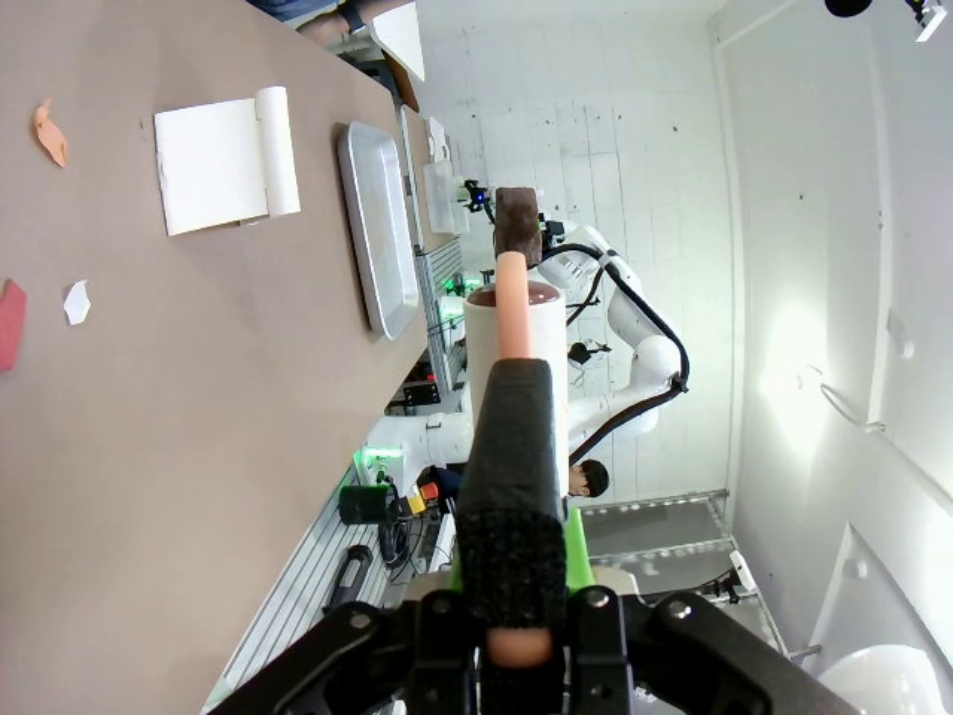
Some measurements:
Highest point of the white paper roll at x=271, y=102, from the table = 3.8 in.
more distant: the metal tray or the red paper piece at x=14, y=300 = The metal tray.
